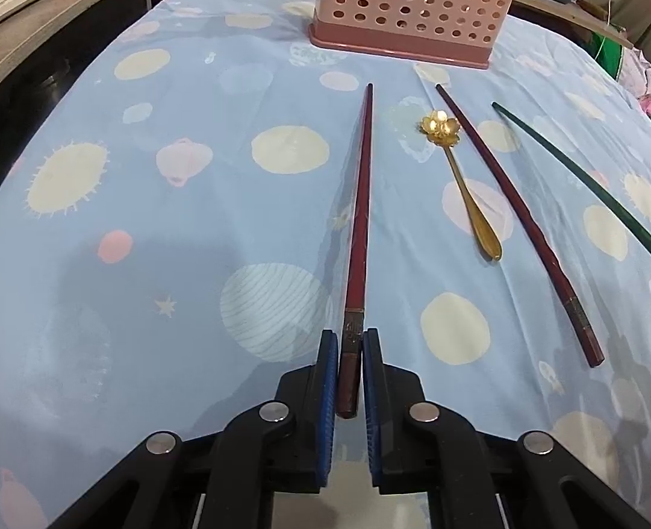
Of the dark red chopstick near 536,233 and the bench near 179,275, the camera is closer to the bench.
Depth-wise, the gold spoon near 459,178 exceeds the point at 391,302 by 1.9 inches.
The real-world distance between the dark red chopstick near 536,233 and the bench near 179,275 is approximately 7.6 inches.
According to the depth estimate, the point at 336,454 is 5.0 inches from the camera.
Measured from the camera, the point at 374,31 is 11.0 inches away.
